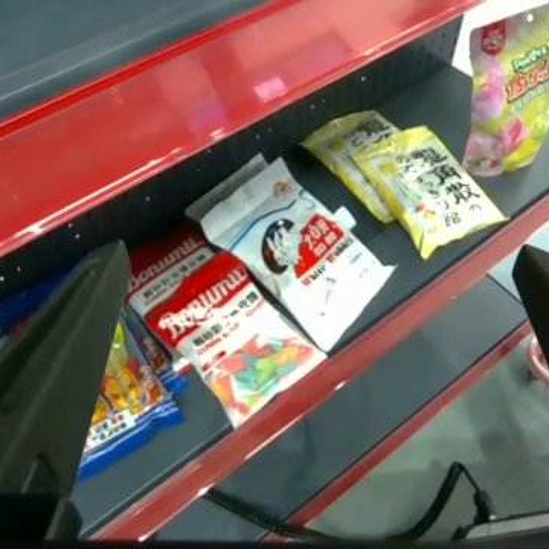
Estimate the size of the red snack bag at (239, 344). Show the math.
Real size ~ 16.5 cm
Edge pixels: (185, 280), (279, 390)
Size in the image = sqrt((279 - 185)**2 + (390 - 280)**2) = 145 px
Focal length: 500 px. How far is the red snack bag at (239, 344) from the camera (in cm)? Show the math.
Distance = focal length * real size / size in the image = 500 * 16.5 / 145 = 56.9 cm
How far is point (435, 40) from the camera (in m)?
0.779
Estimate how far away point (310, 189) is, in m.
0.692
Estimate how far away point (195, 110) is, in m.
0.200
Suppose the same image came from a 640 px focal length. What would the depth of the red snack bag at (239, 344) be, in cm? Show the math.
Distance = focal length * real size / size in the image = 640 * 16.5 / 145 = 72.8 cm
